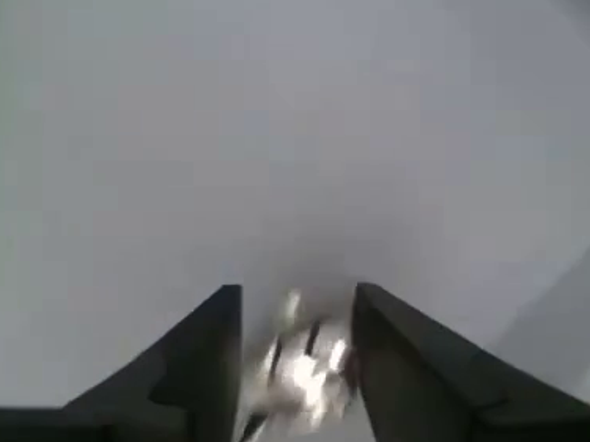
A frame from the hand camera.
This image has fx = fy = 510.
Estimate depth: the spot at pixel [109, 178]. (in mm) Format: JSON -> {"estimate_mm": 157}
Of the two, the spot at pixel [417, 324] and the spot at pixel [276, 230], which is closest to the camera? Format: JSON -> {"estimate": "spot at pixel [417, 324]"}
Which one is closer to the lens, the spot at pixel [85, 41] or the spot at pixel [435, 375], in this image? Format: JSON -> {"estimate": "spot at pixel [435, 375]"}
Give the depth of the spot at pixel [73, 84] relative to the camera. (in mm) Format: JSON -> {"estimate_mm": 153}
From this vantage point, how far off is the spot at pixel [92, 331] (mm)? Format: JSON -> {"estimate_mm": 162}
